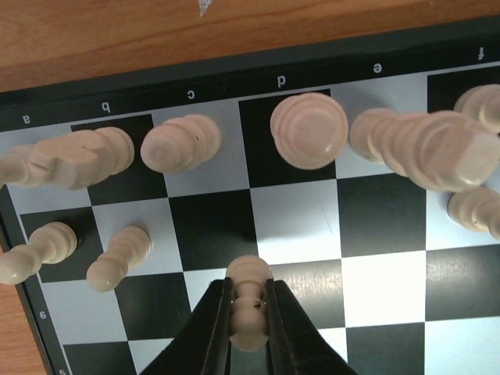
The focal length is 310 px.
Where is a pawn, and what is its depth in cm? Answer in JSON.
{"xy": [129, 248], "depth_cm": 11.1}
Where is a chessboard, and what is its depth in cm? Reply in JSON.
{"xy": [394, 283], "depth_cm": 11.8}
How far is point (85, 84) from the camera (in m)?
0.11
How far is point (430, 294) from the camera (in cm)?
11.8
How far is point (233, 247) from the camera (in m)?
0.12
